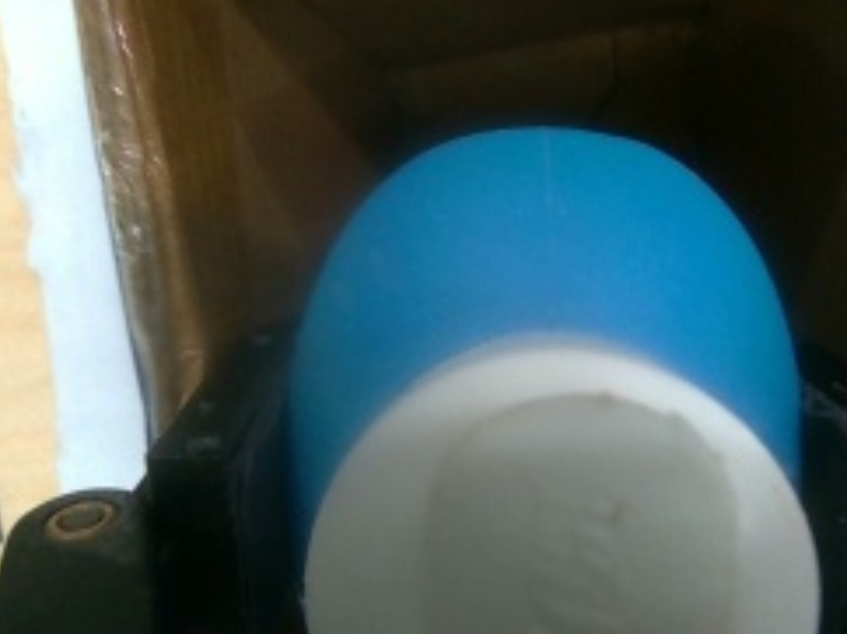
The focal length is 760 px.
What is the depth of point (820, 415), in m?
0.08
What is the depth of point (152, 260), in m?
0.07
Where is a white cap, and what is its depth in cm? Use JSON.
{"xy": [565, 586], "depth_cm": 5.9}
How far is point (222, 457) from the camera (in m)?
0.07
